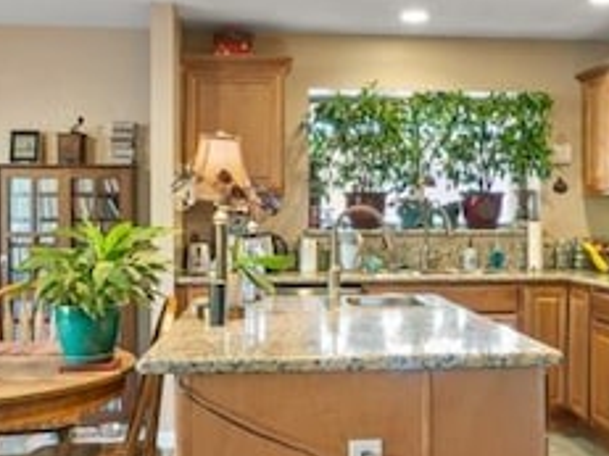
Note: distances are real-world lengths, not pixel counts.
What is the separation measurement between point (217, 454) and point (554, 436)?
326cm

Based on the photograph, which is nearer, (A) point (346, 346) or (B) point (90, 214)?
(A) point (346, 346)

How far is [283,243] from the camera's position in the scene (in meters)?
5.22

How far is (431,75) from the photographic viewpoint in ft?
17.3

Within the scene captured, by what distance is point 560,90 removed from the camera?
17.5 ft

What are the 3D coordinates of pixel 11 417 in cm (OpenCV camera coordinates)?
(-79, 52, 229)

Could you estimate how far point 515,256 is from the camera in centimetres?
535

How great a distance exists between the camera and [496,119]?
17.1 feet

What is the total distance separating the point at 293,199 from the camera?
527cm

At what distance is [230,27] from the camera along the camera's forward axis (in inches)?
198

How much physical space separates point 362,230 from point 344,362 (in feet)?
11.0

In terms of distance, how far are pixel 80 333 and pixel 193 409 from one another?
2.71 feet

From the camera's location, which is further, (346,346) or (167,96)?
(167,96)

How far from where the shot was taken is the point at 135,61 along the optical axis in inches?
204

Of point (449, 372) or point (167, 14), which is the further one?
point (167, 14)

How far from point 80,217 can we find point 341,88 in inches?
70.3

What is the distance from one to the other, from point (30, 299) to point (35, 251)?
1.29m

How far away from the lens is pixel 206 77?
5008 mm

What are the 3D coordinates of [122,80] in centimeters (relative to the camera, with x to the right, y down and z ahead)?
(-111, -91, 519)

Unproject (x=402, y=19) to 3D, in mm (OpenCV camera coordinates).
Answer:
(577, -1208, 4779)

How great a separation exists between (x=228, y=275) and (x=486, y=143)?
299cm
